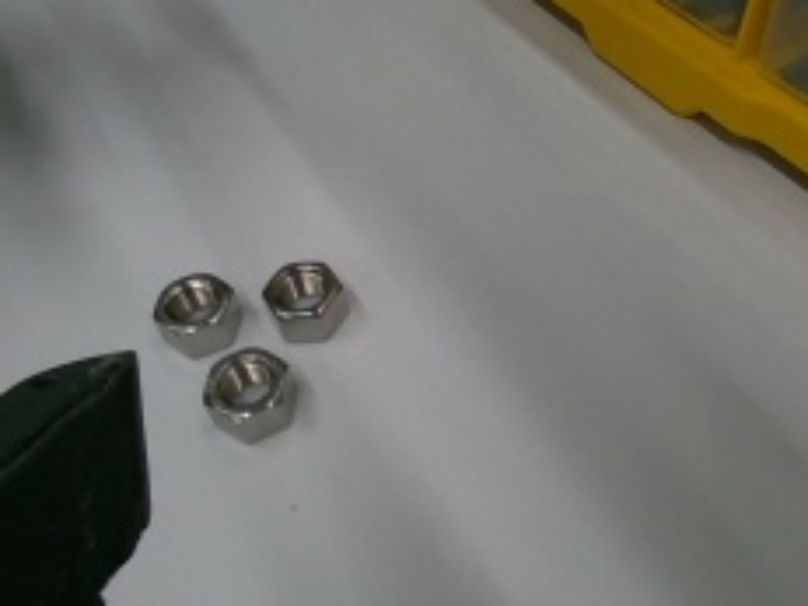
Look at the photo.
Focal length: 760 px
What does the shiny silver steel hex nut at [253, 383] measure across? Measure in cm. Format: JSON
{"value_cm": 2.2}
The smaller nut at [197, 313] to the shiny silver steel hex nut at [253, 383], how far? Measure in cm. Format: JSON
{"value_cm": 3.2}
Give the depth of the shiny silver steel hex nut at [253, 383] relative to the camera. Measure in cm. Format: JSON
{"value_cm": 20.8}
